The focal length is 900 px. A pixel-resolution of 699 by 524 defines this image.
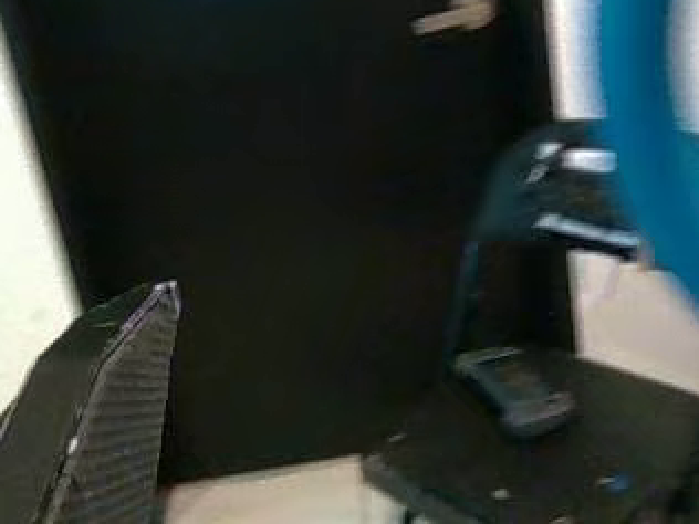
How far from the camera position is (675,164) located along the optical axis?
0.228 ft

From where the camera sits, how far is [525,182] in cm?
114.1

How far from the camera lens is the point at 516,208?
116.0cm

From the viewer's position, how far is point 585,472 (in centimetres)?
101.0

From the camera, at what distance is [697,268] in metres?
0.064

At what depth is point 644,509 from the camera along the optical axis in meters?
0.953

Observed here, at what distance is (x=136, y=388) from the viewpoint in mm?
94

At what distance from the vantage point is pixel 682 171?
2.73 inches

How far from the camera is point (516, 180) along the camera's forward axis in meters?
1.153
